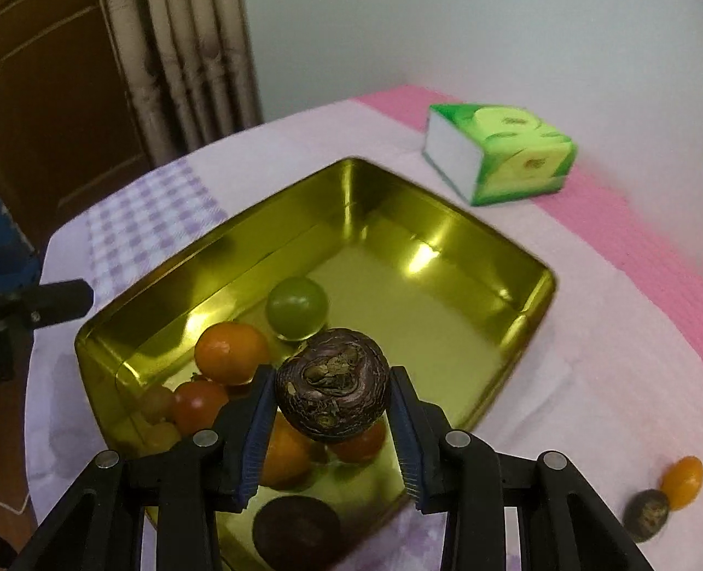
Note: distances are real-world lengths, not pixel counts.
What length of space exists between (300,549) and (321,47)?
0.824m

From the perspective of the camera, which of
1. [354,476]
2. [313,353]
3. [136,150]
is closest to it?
[313,353]

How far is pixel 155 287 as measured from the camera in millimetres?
179

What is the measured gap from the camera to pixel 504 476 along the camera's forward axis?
66mm

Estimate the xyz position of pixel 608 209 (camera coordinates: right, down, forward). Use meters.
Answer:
(0.298, -0.086, 0.299)

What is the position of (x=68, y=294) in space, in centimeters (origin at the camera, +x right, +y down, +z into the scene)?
(-12.4, 0.4, 11.0)

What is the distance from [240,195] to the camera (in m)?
0.293

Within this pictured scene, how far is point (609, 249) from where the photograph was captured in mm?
260

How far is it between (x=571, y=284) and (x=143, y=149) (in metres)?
1.133

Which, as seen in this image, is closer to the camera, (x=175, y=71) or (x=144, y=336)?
(x=144, y=336)

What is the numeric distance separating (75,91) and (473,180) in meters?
1.154

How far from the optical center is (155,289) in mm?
180

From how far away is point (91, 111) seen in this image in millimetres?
745

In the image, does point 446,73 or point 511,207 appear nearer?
point 511,207

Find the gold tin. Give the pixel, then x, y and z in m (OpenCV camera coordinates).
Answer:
(443, 239), at (0.066, -0.032, 0.232)

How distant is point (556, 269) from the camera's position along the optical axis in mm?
242

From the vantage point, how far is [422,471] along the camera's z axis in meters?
0.068

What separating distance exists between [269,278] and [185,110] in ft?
3.029
